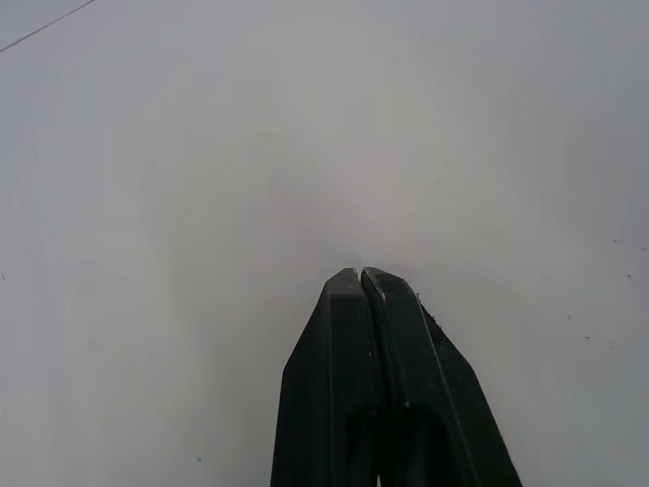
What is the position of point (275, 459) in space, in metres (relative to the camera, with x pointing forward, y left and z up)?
(0.055, 0.007, -0.030)

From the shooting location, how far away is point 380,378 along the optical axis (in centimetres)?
6.0

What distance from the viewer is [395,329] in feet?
0.215

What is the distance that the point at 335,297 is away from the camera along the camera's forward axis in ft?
0.240

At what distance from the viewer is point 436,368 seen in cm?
6.0

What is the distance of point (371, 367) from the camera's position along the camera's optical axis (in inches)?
2.37

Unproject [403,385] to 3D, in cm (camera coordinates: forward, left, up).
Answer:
(5.7, -1.1, -2.0)

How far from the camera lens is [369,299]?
0.247ft

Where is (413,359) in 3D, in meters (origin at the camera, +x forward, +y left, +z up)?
(0.061, -0.013, -0.018)

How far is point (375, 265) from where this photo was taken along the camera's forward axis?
110mm

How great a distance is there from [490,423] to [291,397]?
2.9cm

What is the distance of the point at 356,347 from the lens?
0.207 ft

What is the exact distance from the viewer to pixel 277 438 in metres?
0.057
